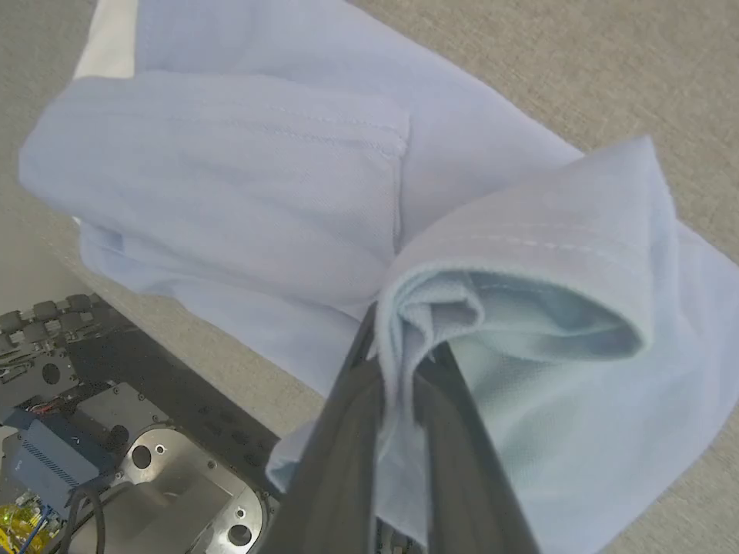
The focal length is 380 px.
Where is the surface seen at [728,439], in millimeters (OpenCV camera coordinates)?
(151, 69, 149)

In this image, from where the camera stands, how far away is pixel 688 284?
14.2cm

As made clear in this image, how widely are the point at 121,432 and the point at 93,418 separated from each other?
0.137 feet

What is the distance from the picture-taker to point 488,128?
0.150m

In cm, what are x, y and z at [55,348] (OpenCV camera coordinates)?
(-36.6, 8.4, 45.0)

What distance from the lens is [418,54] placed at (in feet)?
0.498

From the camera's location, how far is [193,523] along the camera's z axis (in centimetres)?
37.1

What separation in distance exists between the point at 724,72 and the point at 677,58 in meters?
0.019

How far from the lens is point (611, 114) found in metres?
0.147

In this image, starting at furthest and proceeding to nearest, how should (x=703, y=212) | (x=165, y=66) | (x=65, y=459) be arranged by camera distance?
(x=65, y=459)
(x=165, y=66)
(x=703, y=212)

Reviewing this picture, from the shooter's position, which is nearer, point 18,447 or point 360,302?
point 360,302

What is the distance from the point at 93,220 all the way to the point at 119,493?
1.059 ft

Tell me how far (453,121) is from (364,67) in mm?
42

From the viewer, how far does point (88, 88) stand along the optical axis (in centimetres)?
15.8

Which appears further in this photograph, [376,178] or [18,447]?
[18,447]

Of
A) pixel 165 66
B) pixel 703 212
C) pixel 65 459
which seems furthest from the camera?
pixel 65 459

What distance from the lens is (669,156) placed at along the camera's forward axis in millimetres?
145

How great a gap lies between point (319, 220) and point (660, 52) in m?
0.153

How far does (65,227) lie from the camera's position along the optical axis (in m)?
0.220

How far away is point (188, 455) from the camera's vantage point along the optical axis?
1.478 ft

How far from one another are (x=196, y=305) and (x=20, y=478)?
19.16 inches

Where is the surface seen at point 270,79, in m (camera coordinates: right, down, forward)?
(-0.039, -0.079, 0.152)
